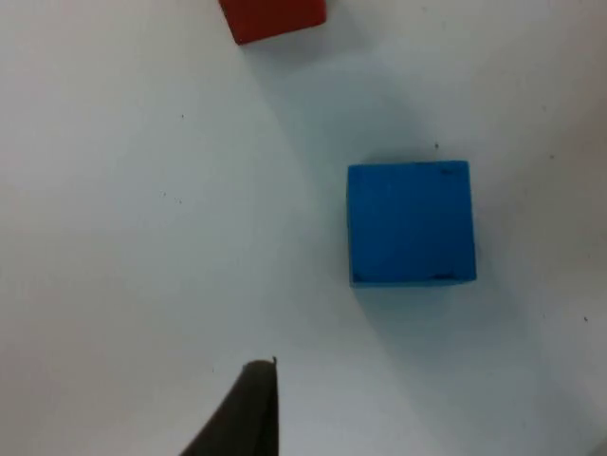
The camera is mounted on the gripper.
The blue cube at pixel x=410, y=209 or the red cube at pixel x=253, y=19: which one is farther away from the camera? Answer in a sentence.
It's the red cube.

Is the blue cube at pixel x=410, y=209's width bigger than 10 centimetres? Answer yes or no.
No

